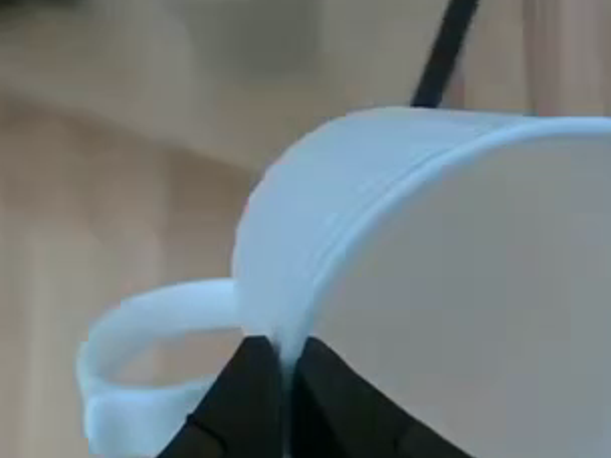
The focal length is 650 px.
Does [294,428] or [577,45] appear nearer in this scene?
[294,428]

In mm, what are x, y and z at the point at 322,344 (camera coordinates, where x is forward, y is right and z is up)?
(102, 2, -18)

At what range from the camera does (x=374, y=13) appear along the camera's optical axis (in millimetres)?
304

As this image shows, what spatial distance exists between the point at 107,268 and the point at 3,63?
17.1cm

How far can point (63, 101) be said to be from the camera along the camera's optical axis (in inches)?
11.70

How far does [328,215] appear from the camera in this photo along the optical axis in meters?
0.11

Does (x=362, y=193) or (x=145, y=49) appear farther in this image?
(x=145, y=49)

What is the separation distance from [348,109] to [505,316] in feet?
0.50

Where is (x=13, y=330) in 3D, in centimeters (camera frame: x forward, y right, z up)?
(42.5, -20.2, -7.0)

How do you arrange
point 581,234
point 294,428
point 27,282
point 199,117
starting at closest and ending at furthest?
point 294,428 < point 581,234 < point 199,117 < point 27,282

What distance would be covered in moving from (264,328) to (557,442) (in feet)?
0.29

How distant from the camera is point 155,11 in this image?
305 millimetres

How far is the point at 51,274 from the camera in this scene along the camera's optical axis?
1.418 ft

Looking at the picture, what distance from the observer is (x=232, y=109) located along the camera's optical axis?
296 millimetres

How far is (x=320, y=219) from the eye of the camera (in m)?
0.11

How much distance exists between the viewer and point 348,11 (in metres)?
0.30

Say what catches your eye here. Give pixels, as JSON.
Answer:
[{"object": "handle", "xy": [147, 364]}]
